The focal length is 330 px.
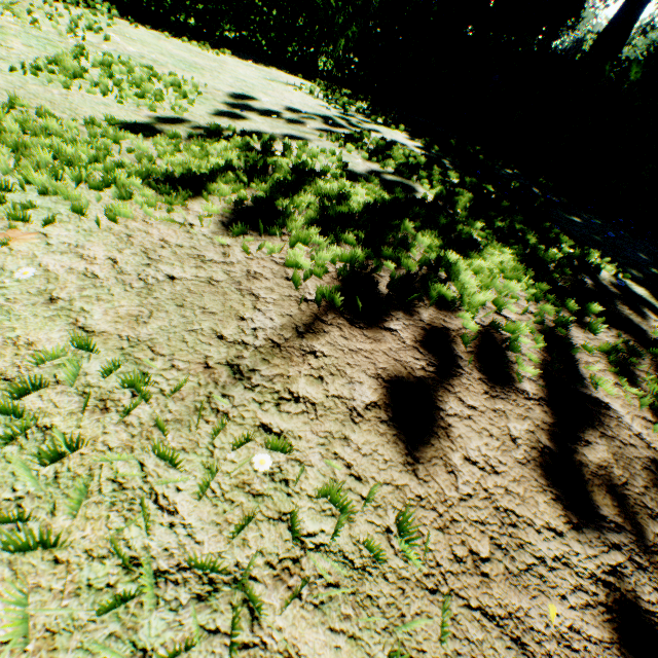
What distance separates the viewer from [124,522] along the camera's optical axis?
32.8 inches

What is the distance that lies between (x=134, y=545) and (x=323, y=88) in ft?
27.9

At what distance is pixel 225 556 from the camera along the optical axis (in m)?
0.84

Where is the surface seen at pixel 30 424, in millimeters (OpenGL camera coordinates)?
(-804, -256, -885)

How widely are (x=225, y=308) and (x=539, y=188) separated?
6789mm

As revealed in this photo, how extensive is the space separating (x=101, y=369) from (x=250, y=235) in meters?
1.24

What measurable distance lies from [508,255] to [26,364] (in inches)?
120

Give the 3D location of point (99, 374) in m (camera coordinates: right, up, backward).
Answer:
(-0.72, -0.14, -1.03)

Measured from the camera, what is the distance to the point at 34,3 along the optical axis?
539 cm

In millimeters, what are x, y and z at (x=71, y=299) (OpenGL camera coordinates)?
(-1043, 119, -1333)

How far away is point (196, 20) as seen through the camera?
7.88 m

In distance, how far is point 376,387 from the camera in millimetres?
1470

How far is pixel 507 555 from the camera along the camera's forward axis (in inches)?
42.0

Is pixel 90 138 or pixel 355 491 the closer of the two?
pixel 355 491

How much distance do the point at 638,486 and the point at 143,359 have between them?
2.12 meters

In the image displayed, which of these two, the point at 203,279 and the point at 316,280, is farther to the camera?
the point at 316,280

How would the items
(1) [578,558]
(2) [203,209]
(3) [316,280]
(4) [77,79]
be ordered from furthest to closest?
(4) [77,79] → (2) [203,209] → (3) [316,280] → (1) [578,558]

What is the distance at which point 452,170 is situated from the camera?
4.79 m

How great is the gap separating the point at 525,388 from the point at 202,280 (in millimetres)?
1795

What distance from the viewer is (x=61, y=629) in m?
0.67

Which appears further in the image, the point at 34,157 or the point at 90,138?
the point at 90,138

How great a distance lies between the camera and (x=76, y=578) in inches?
28.8

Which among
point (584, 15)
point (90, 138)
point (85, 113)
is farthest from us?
point (584, 15)
